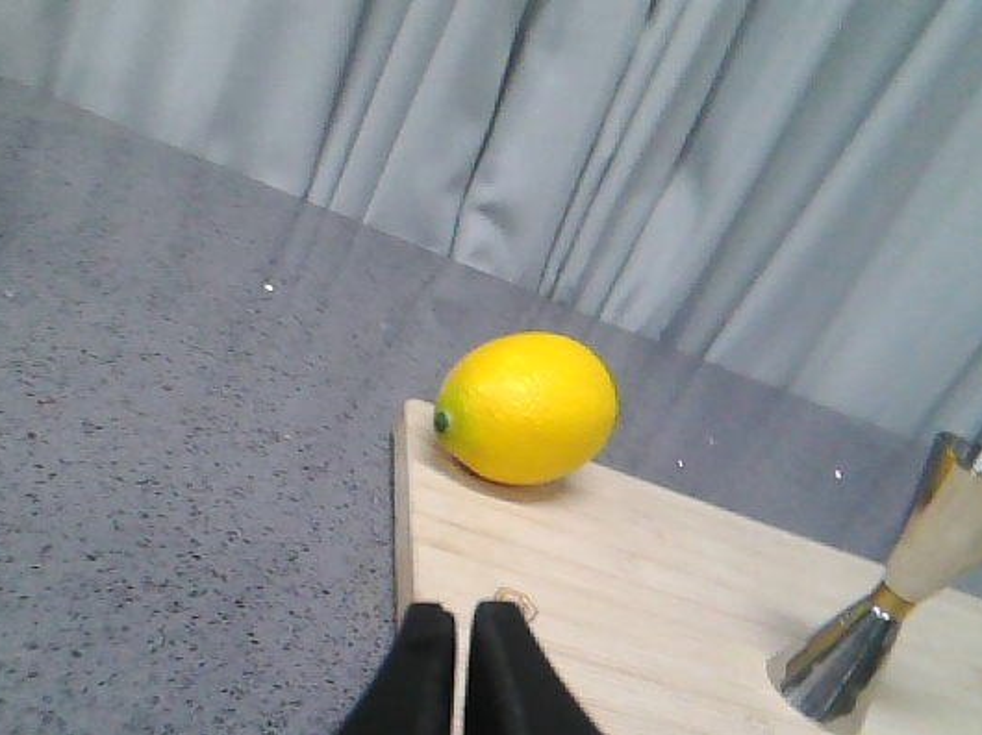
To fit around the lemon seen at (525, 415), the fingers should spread 79 millimeters.
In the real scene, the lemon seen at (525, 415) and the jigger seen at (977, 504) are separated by 162 millimeters, point to point.
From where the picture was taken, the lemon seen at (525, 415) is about 369 millimeters away.
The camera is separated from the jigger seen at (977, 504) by 308 millimeters.
